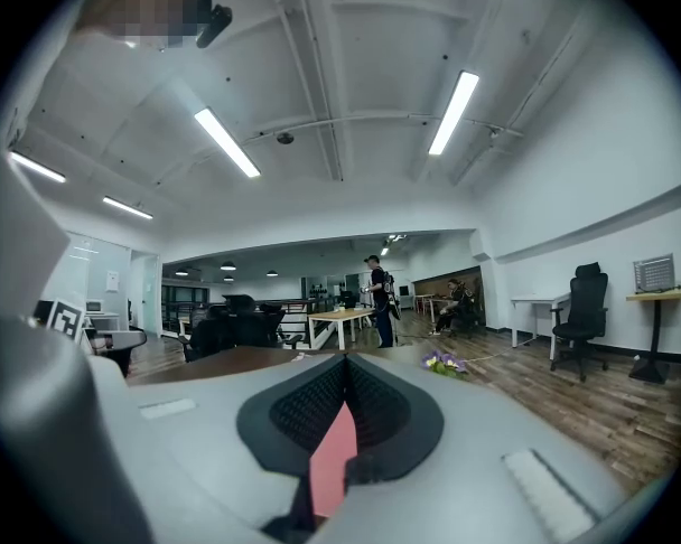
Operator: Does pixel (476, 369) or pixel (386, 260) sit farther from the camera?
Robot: Pixel (386, 260)
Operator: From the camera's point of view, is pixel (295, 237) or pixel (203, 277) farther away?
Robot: Pixel (203, 277)
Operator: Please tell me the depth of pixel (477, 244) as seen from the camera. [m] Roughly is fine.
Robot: 2.7 metres
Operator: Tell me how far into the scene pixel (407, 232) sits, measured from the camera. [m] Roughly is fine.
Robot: 2.9 metres
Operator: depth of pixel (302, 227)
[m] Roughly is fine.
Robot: 3.1 metres
